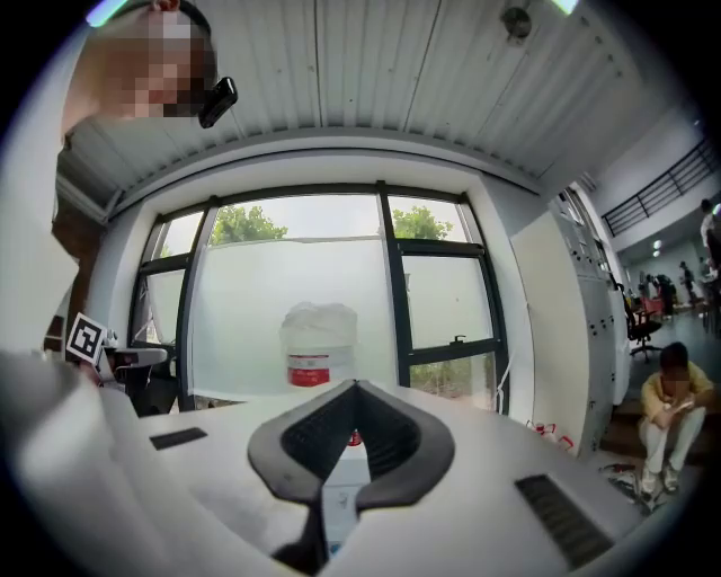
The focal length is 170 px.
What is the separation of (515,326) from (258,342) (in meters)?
1.842

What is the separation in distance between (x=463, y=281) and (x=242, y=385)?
182.6 centimetres

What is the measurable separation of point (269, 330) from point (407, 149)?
5.771 feet

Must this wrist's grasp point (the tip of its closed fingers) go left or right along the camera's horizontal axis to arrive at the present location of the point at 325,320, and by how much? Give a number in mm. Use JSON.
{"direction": "left", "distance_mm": 88}

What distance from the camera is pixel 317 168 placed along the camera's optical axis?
4.079 feet

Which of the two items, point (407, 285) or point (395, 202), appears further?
point (395, 202)

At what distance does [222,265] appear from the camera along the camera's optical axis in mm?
1189

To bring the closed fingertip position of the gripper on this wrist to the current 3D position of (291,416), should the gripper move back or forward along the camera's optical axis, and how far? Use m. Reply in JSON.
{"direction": "back", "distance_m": 0.044}

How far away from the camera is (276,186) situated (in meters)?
1.377

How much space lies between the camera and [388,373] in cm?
105.5

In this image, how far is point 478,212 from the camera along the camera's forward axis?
1.293 meters

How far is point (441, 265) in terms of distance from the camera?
1.246 metres

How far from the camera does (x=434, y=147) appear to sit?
3.570ft

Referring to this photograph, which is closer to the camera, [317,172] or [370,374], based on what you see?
[370,374]

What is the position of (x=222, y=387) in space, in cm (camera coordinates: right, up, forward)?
(-98.7, -69.9, 96.3)

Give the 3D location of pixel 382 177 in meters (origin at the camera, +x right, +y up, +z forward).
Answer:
(0.229, 1.036, 1.370)

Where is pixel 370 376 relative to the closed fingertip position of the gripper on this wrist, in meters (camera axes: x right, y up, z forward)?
(0.091, -0.503, 0.940)

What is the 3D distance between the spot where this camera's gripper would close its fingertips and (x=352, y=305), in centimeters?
105.5

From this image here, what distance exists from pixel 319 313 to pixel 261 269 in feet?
3.115

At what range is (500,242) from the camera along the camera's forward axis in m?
1.091

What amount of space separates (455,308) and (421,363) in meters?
0.486

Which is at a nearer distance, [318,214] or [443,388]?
[443,388]

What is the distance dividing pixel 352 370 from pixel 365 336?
0.588 metres

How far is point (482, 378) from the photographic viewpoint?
3.568 ft

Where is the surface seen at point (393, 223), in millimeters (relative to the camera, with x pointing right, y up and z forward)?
(306, 571, 1358)
